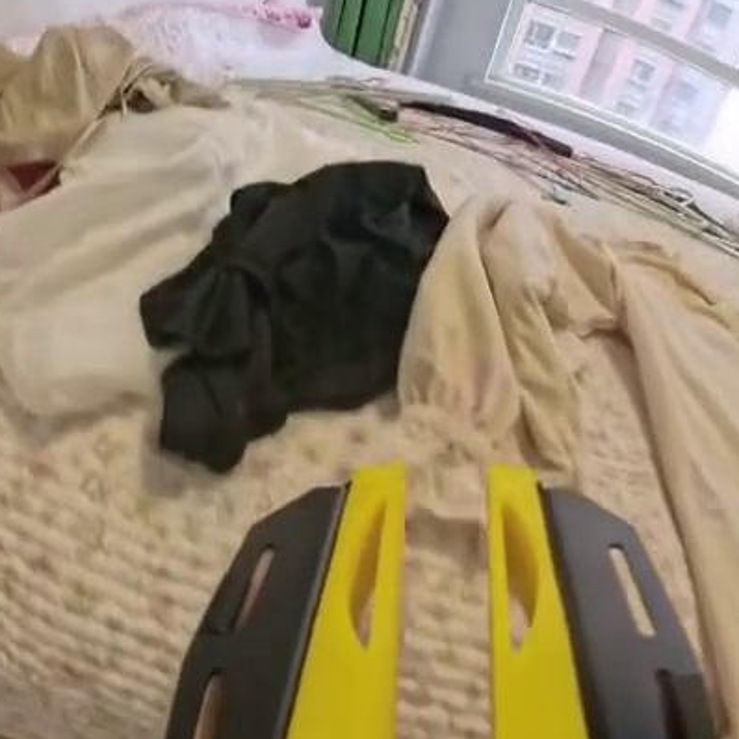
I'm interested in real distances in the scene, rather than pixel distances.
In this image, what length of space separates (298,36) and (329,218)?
138.9 centimetres

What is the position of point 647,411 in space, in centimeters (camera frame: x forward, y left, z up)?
(35.4, -20.5, -2.6)

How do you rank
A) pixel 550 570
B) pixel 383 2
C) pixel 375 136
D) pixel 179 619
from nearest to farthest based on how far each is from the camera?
pixel 550 570
pixel 179 619
pixel 375 136
pixel 383 2

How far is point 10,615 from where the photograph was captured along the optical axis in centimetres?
18.9

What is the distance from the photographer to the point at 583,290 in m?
0.476

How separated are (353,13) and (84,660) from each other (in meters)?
2.332

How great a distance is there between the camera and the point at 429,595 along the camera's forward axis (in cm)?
20.8

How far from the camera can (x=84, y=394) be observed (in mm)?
232

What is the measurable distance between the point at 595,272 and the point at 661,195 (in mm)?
717

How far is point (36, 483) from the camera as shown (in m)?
0.213

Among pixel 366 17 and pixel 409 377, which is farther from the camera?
pixel 366 17

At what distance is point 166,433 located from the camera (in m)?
0.218

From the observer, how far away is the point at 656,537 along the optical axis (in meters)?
0.247

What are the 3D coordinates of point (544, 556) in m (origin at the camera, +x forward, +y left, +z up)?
(0.085, -0.031, -0.033)

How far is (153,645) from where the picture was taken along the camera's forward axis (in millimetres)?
188

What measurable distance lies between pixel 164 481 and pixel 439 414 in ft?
0.465

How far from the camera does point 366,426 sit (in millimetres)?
269

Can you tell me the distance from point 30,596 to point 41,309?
0.145 metres

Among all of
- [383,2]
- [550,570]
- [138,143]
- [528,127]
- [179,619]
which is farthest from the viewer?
[383,2]

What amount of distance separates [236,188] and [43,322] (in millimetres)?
190

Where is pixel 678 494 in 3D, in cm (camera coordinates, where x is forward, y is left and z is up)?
(27.8, -18.9, -7.2)

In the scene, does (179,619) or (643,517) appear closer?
(179,619)

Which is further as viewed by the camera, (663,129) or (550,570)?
(663,129)
